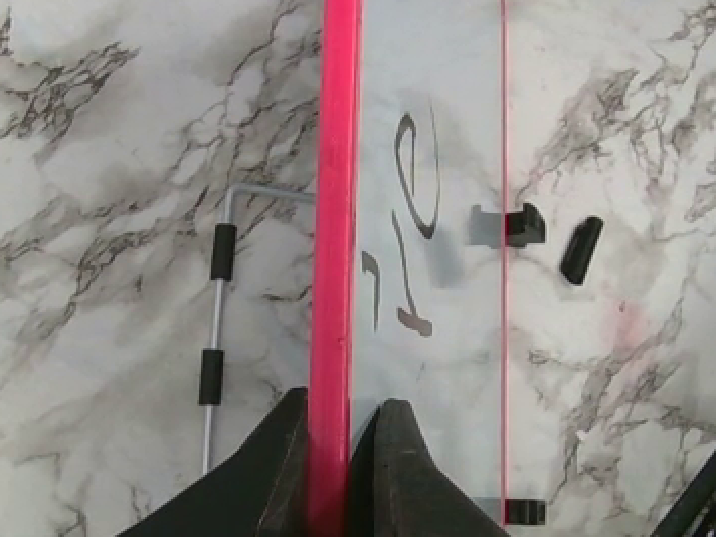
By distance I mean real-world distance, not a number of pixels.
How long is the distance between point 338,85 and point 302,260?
268mm

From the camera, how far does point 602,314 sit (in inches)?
17.97

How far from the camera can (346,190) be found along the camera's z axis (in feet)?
0.411

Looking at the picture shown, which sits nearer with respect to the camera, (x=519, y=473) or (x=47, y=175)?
(x=47, y=175)

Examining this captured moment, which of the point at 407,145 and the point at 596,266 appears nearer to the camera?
the point at 407,145

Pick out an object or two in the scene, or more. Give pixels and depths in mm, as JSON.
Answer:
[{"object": "thin metal rod", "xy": [216, 359], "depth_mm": 366}]

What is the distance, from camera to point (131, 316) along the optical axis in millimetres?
360

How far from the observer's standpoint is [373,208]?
14.1 centimetres

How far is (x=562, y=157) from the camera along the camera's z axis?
46.9 cm

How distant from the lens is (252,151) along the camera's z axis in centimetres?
39.8

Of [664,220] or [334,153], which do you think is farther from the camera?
[664,220]

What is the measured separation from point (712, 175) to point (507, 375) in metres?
0.210

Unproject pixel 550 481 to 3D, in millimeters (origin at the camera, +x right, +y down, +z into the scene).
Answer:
(105, 116, 421)

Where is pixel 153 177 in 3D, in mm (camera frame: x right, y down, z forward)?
(-96, -42, 377)

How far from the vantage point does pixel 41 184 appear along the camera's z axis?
14.11 inches

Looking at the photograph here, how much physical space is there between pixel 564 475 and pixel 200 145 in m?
0.260

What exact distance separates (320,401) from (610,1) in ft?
1.532

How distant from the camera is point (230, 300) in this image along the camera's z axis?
14.86 inches
